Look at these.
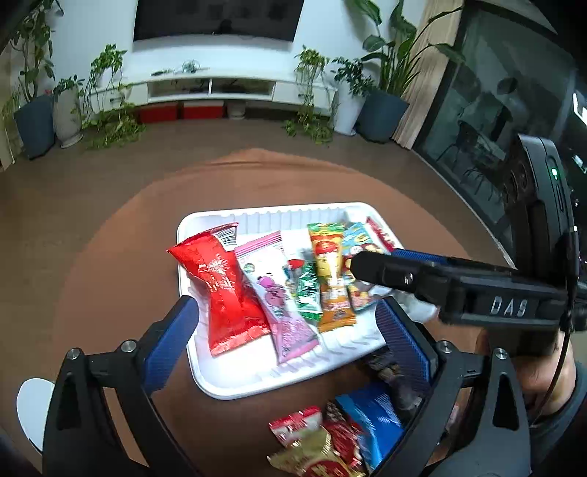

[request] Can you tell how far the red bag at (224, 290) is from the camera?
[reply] 17.7 cm
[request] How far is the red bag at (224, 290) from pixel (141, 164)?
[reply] 124.5 cm
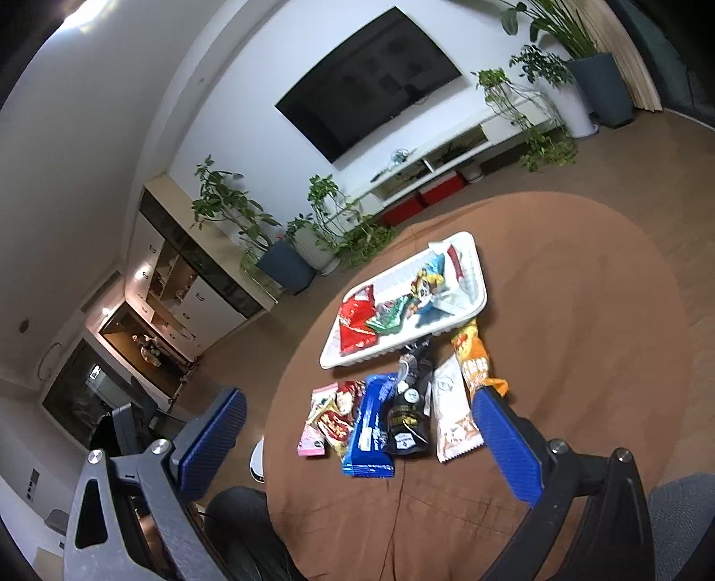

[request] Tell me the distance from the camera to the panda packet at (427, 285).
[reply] 35.0 cm
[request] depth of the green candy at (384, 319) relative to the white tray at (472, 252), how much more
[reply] 6.6 cm
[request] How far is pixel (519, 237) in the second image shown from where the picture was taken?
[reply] 34.4 cm
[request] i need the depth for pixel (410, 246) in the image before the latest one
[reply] 33.6 cm
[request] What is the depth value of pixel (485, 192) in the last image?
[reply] 149.3 cm
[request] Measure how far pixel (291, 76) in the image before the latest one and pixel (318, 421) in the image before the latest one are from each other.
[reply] 193.6 cm
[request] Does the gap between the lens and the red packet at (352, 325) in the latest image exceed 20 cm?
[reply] yes
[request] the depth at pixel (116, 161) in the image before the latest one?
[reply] 102.0 cm
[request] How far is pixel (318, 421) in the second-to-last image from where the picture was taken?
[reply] 15.0 cm
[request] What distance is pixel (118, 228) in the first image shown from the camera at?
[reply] 23.8 cm
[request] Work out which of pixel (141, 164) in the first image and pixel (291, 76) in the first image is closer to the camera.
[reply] pixel (141, 164) in the first image
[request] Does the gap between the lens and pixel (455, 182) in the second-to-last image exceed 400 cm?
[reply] no
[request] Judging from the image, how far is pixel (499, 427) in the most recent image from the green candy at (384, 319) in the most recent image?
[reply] 33.8 cm
